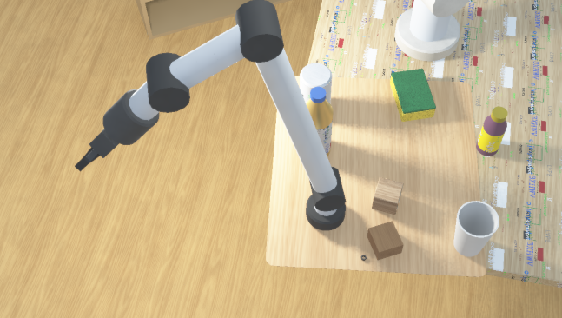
- please estimate depth for the cube at (x=387, y=195)
[m]
- 1.57 m
- I'm wondering how far pixel (x=45, y=231) is from the cup at (x=475, y=224). [m]
- 1.37 m
- Which is farther from the spot the photo was taken from, the bottle at (x=492, y=132) or pixel (x=45, y=231)?
- pixel (x=45, y=231)
- Range to the block at (x=385, y=240) in m?
- 1.53 m
- I want to know how far the cup at (x=475, y=224) is from the camera. [m]
- 1.54 m
- What depth would a depth sensor at the camera report for pixel (x=394, y=79) in m?
- 1.73 m
- Depth check: which is nearer the camera, pixel (x=490, y=144) or pixel (x=277, y=105)?
- pixel (x=277, y=105)
- How far is it from pixel (x=277, y=105) over to the bottle at (x=492, y=132) in m?
- 0.56 m
